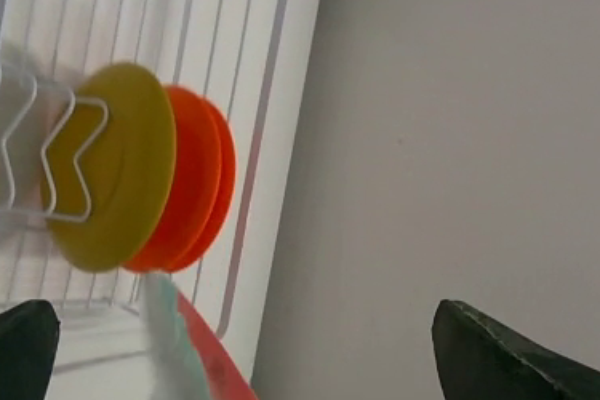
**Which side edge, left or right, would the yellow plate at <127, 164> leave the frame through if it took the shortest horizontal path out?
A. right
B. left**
B

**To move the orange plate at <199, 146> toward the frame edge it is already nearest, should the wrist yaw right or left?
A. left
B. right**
B

